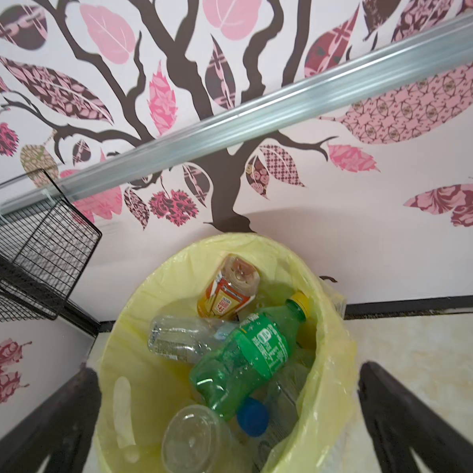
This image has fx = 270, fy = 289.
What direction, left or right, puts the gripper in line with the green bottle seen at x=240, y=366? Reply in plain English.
In this image, the green bottle seen at x=240, y=366 sits on the gripper's right.
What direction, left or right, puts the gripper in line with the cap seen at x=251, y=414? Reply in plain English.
In this image, the cap seen at x=251, y=414 sits on the gripper's right.
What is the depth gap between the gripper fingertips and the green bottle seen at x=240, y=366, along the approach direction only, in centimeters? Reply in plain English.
Moving straight along its axis, the tool tip reaches the level of the green bottle seen at x=240, y=366 after 12.1 centimeters.
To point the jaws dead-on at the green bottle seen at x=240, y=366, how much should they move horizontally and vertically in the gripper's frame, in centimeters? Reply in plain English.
To line the gripper up with the green bottle seen at x=240, y=366 in its own frame, it should move 1.5 centimeters right and 15.4 centimeters down.
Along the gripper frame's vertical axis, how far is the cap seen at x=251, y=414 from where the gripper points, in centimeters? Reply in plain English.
In the tool frame, the vertical correction needed to align with the cap seen at x=251, y=414 is 20.2 centimeters down.
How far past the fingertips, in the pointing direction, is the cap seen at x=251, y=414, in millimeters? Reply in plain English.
The fingertips would draw level with the cap seen at x=251, y=414 after a forward move of 105 millimeters.
